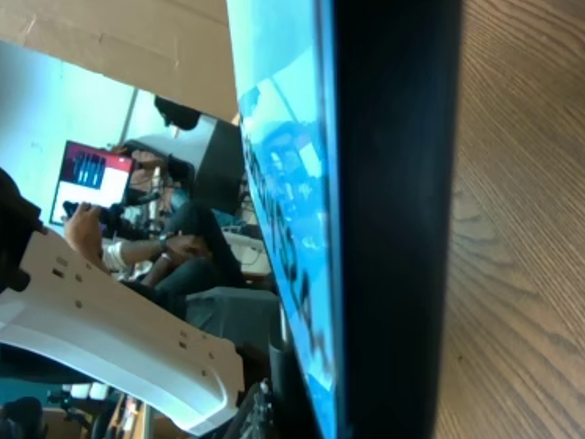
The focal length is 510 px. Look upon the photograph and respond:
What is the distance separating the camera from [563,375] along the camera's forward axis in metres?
0.311

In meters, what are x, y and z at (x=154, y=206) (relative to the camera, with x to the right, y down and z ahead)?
(-0.632, -0.061, 2.360)

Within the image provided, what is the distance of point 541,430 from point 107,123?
346.4 centimetres

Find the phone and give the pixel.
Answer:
(289, 212)

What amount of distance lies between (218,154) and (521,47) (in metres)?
3.065

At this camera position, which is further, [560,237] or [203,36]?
[203,36]

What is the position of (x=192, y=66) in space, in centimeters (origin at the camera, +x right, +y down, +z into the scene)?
(-15.0, -22.9, 76.9)

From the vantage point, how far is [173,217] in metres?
2.154

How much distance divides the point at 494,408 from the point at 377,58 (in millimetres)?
376

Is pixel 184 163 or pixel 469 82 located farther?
pixel 184 163

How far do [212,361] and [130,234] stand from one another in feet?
6.324

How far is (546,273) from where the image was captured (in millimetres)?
342

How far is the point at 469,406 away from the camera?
1.231 feet

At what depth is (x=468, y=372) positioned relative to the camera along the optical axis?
0.385 metres

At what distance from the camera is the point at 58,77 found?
10.756 ft

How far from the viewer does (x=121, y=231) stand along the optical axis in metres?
2.256

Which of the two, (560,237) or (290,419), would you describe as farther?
(560,237)

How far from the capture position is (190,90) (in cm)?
78.5
